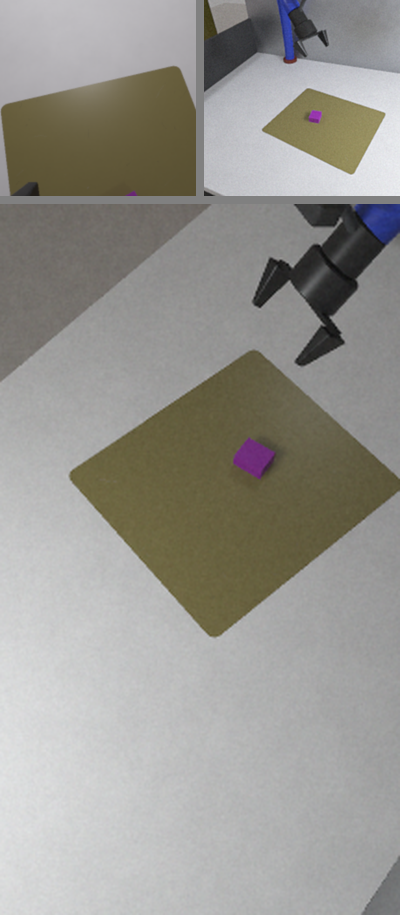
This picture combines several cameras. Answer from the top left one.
- the point at column 55, row 75 distance to camera: 22.0 inches
- the point at column 49, row 110 observed depth: 20.7 inches
- the point at column 42, row 179 distance to camera: 18.5 inches
- depth to the point at column 138, row 55: 22.3 inches
- direct distance the point at column 42, row 179–the point at column 22, row 131: 4.0 inches
